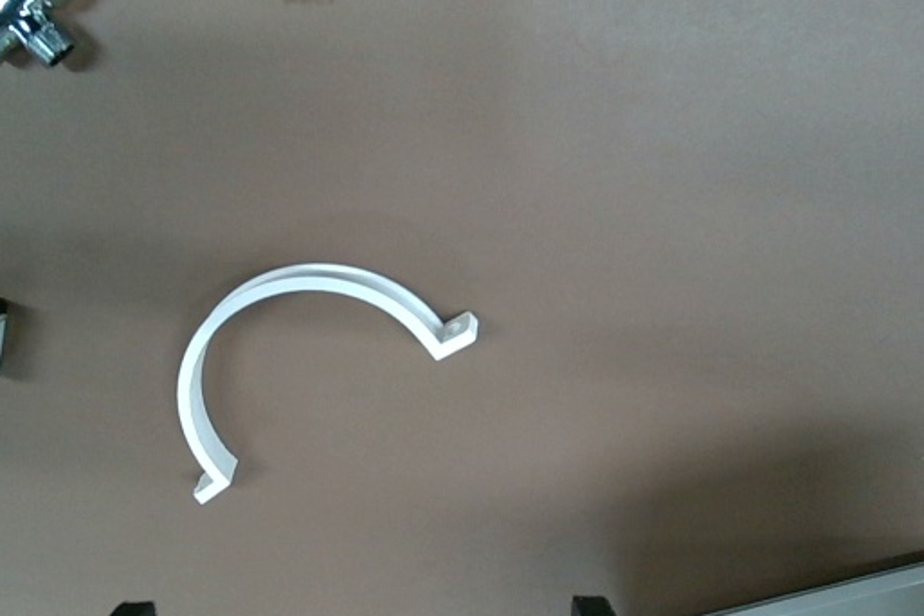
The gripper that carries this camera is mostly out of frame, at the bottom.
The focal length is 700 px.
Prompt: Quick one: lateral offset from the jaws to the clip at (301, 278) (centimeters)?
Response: Approximately 4.8 cm left.

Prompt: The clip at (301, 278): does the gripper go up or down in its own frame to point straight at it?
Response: You'd move up.

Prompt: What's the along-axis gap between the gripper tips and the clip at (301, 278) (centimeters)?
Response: Around 20.9 cm forward.

